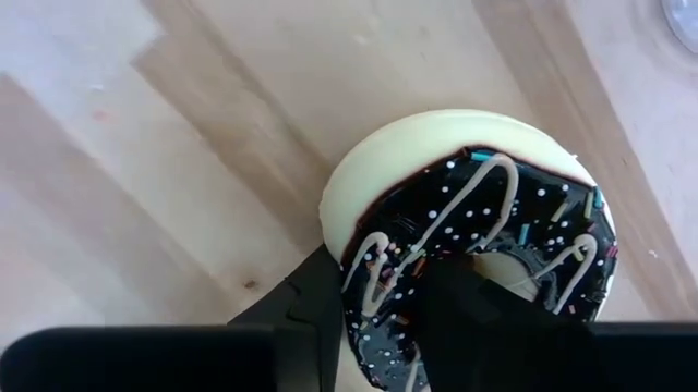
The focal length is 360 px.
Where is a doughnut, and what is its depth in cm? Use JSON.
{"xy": [459, 184], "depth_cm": 7.4}
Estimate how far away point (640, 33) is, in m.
0.091
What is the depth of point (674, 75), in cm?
9.4
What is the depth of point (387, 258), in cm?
7.9
